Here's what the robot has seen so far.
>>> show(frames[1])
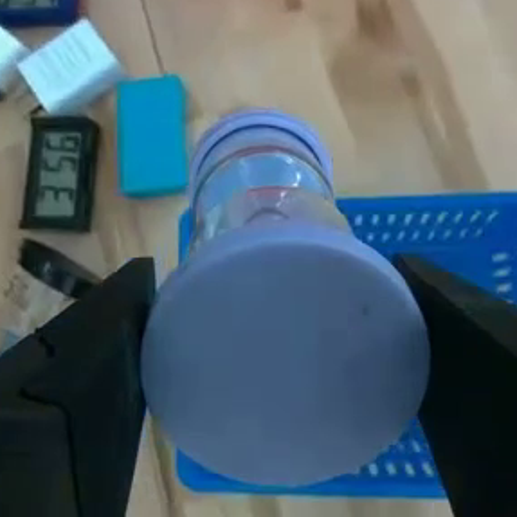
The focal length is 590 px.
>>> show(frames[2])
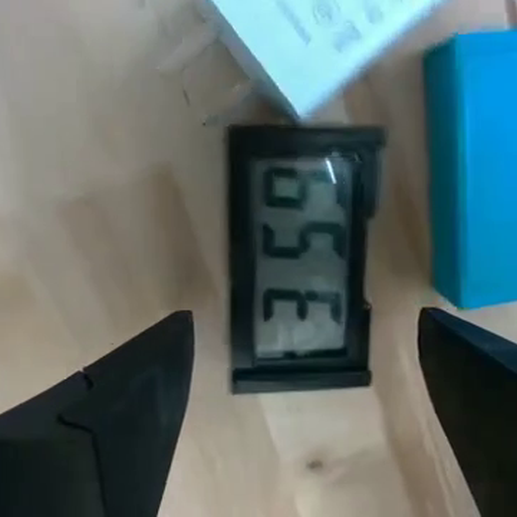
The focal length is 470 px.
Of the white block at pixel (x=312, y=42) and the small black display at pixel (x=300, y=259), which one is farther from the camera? small black display
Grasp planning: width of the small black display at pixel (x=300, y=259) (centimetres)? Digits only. 3.3
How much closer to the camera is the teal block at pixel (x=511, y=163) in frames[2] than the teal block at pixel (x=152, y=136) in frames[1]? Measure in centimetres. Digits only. 20.7
